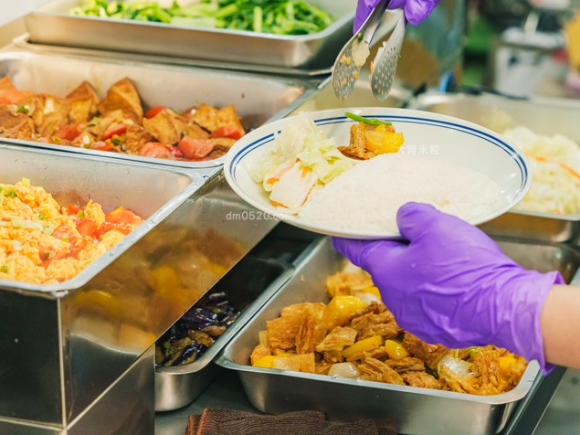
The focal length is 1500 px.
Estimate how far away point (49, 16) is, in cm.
146.6
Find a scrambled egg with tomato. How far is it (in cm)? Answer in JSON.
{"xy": [28, 231], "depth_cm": 117.2}
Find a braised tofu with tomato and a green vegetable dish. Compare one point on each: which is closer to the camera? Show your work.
Braised tofu with tomato: at (96, 121), depth ≈ 138.1 cm
Green vegetable dish: at (217, 13), depth ≈ 159.6 cm
Comparison: 138.1 < 159.6
Answer: braised tofu with tomato
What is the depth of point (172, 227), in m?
1.160
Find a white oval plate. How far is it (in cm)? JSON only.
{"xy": [416, 143], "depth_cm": 127.4}
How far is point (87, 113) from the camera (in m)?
1.403
